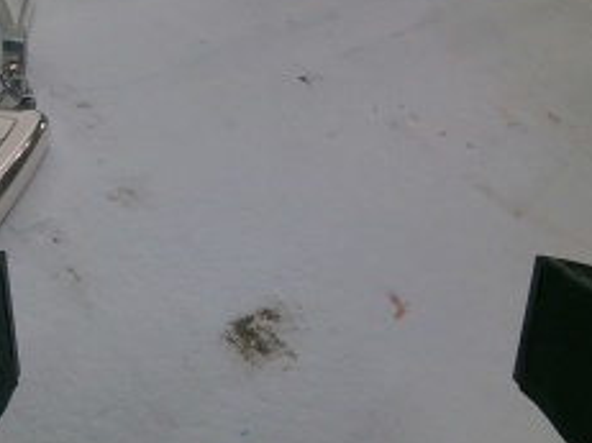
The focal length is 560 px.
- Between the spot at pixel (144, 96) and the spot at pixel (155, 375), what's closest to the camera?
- the spot at pixel (155, 375)
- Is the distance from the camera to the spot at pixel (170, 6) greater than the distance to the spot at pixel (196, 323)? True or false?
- True
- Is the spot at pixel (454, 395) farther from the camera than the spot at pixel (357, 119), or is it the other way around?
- The spot at pixel (357, 119), by depth.
